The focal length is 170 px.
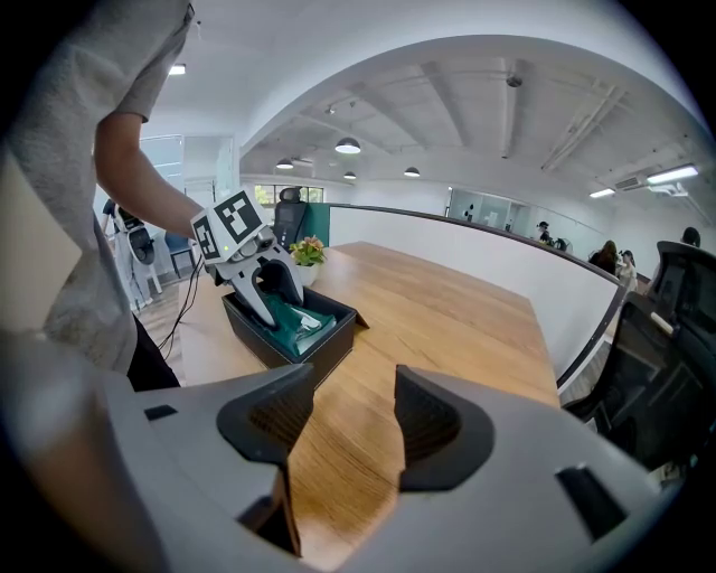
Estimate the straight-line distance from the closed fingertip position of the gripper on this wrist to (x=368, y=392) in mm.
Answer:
170

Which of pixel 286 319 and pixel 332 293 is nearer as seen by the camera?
pixel 286 319

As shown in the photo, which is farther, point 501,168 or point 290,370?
point 501,168

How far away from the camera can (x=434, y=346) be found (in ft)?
1.085

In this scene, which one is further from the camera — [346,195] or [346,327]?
[346,195]

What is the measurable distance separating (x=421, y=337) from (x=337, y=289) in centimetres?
28.1

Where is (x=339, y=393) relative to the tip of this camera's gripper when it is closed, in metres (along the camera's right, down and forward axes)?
(-0.024, 0.111, 0.119)

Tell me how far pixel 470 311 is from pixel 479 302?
0.101 meters

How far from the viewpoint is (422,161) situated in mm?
4867

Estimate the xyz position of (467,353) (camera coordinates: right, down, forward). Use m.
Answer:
(0.229, 0.150, 0.315)

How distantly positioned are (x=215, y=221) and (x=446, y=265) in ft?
3.048

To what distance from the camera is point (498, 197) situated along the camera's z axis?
421.8 centimetres

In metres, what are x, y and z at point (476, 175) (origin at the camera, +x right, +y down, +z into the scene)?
(3.625, -3.396, 4.177)

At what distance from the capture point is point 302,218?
151.0 centimetres

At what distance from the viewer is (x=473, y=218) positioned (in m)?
4.932

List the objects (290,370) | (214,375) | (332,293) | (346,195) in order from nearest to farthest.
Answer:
(290,370) < (214,375) < (332,293) < (346,195)

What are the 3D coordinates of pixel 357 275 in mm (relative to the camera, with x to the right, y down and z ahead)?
(-11, -27, 625)

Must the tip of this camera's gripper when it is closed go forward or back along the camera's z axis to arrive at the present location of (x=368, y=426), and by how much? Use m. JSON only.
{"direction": "forward", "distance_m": 0.078}

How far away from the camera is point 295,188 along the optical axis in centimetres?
147.4

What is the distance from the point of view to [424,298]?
1.698 feet

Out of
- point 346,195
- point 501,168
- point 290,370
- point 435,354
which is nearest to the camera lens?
point 290,370

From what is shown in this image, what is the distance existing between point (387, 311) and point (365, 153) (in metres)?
6.942

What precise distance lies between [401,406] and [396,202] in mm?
6585

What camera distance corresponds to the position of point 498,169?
12.200 ft

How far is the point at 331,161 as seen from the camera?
5200mm

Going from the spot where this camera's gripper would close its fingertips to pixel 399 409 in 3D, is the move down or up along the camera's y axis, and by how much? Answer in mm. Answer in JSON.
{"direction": "down", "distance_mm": 19}

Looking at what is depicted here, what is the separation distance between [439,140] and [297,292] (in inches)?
239.89
